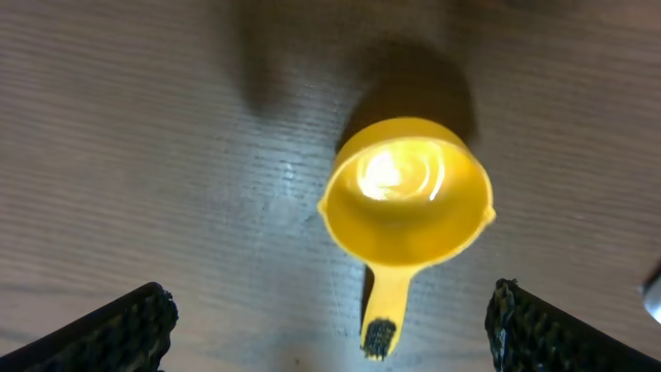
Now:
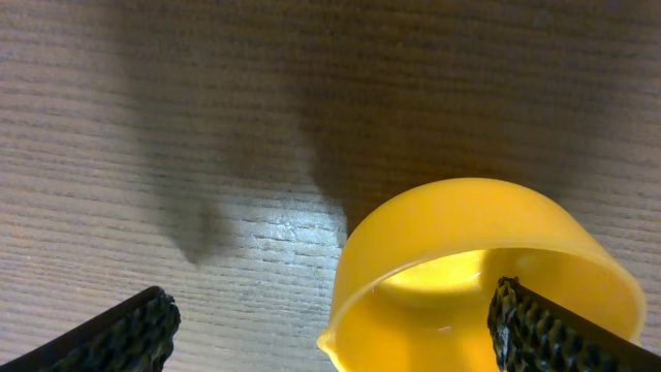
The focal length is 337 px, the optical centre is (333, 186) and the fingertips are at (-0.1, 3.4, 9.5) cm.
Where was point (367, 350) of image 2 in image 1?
[348, 231]
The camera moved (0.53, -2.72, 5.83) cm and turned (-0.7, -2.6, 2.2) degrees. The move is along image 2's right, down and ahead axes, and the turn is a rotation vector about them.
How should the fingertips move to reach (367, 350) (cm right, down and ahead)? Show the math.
Match in image 1: (348, 231)
Lens distortion: small
Without the rotation = (348, 231) rotated by (0.7, 2.6, -2.2) degrees = (365, 226)
Disparity in y = 226 − 350 = -124 px
Pixels from centre = 226 − 186 = 40 px
Depth = (focal length × move down − pixels from centre × move ahead) / disparity = (337 × (-2.72) − 40 × 5.83) / (-124) = (-916.64 − 233.2) / (-124) = -1149.84 / (-124) = 9.3 cm
Right of the camera = (x − centre x) × depth / focal length = (367 − 333) × 9.3 / 337 = 0.9 cm
Down from the camera = (y − centre y) × depth / focal length = (350 − 186) × 9.3 / 337 = 4.5 cm
Offset = (right, down, depth) − fingertips = (0.9, 4.5, 9.3) − (-0.1, 3.4, 9.5) = (1.0, 1.1, -0.2) cm
Would the fingertips close on that exact spot? yes
